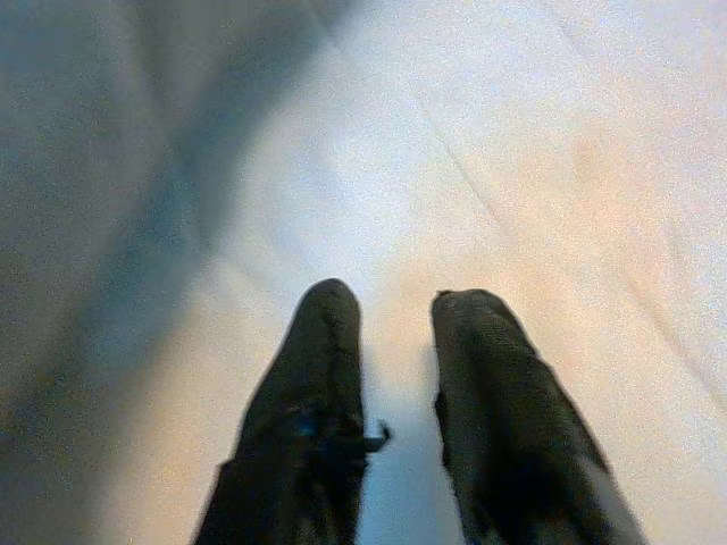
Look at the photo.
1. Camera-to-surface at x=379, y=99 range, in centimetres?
About 21.9 cm
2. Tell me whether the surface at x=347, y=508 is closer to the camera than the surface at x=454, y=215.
Yes
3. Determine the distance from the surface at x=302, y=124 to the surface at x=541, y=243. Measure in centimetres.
About 11.8 cm
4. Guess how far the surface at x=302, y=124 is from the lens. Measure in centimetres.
About 21.4 cm
